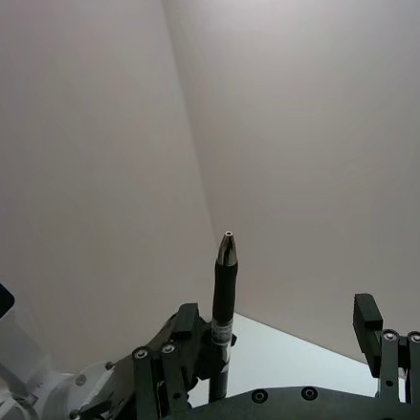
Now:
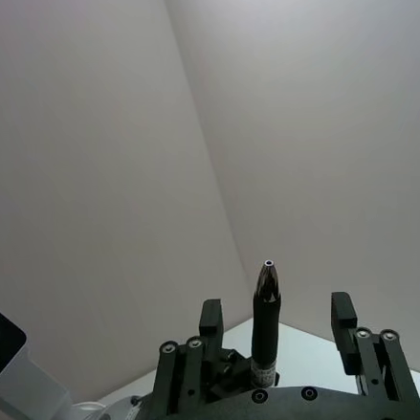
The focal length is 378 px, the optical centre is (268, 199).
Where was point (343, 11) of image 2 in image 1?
[323, 22]
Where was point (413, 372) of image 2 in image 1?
hidden
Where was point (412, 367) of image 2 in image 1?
hidden
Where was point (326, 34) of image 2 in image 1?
[306, 42]
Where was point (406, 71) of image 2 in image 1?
[376, 82]
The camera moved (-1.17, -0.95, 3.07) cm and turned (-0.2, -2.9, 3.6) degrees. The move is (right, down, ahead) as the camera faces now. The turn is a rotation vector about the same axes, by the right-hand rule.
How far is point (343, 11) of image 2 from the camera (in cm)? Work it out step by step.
Same point in image 1: (323, 22)
Lens distortion: small
Without the rotation = (323, 22) rotated by (0.2, 2.9, -3.6) degrees = (331, 15)
Shift in x = 331 - 343 = -12 px
Pixels from centre = 331 - 268 = 63 px
Depth = (focal length * move right - pixels from centre * move ahead) / shift = (378 * (-1.17) - 63 * 3.07) / (-12) = (-442.26 - 193.41) / (-12) = -635.67 / (-12) = 53.0 cm
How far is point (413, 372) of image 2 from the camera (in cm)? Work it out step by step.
Same point in image 1: hidden, so can't triangulate
Depth by eye ~ 64.3 cm
